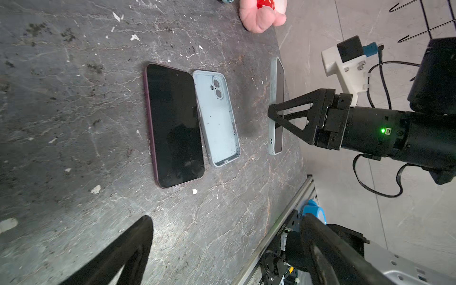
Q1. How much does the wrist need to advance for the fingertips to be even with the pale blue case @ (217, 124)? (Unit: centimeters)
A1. In the gripper's forward direction, the gap from the tips to the pale blue case @ (217, 124) measures 19.8cm.

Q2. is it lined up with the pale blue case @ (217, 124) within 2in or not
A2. yes

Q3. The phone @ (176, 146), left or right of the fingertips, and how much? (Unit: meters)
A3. I need to move sideways to line up with the phone @ (176, 146), and the move is 0.065m to the left.

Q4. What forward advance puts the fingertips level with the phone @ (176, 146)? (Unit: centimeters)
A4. The approach depth from the fingertips to the phone @ (176, 146) is about 12.1cm.

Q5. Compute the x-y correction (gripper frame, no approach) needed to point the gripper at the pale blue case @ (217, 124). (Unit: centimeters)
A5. In the gripper frame, pointing the fingers straight at the pale blue case @ (217, 124) calls for a shift of 1.4cm to the left and 2.1cm down.

